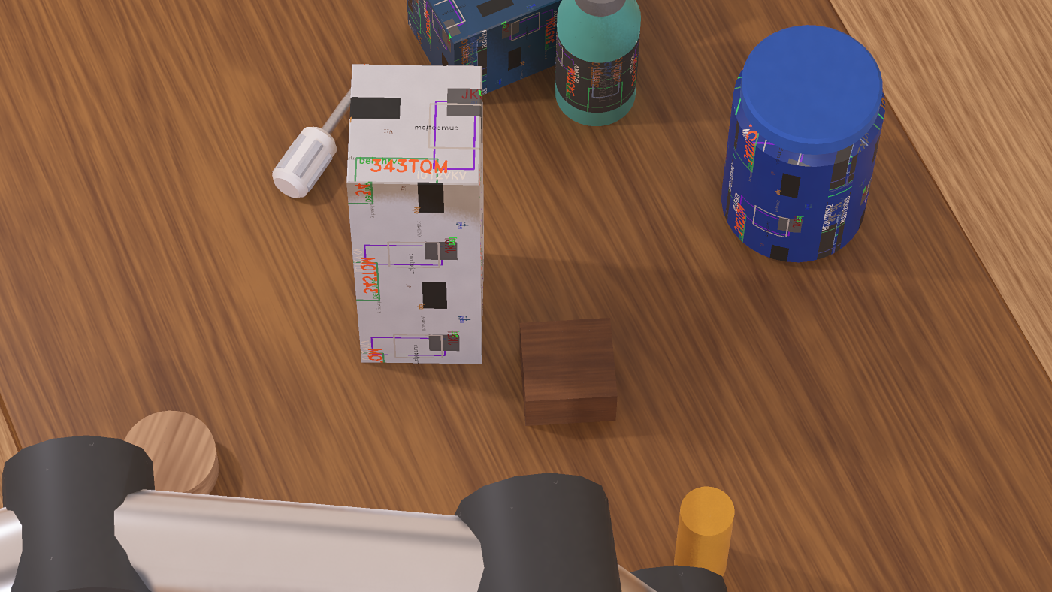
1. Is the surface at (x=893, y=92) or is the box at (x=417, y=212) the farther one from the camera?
the surface at (x=893, y=92)
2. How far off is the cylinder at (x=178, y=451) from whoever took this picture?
1.72 m
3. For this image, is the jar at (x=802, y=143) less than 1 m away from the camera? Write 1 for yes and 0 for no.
0
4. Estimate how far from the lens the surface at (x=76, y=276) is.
1.80 m
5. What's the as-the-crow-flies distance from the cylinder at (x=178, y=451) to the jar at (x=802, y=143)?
0.38 m
